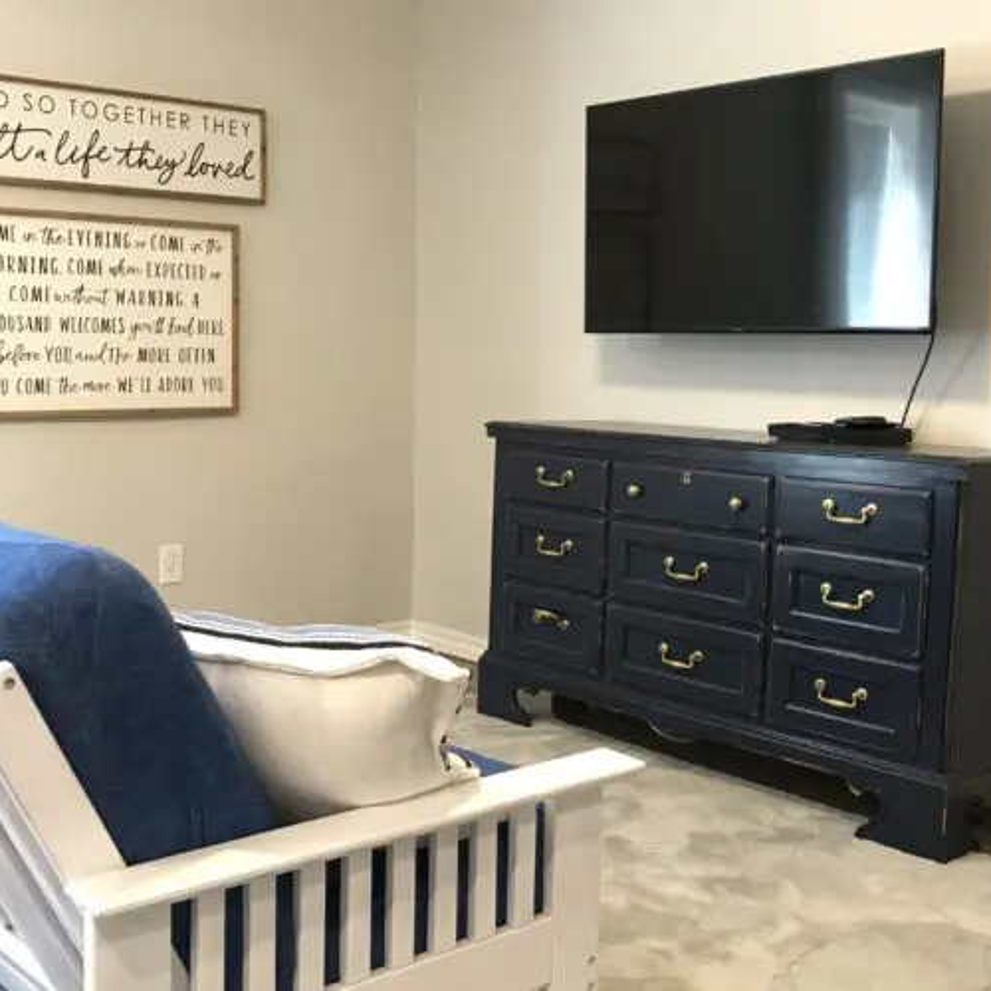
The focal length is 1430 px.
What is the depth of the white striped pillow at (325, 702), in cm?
161.1
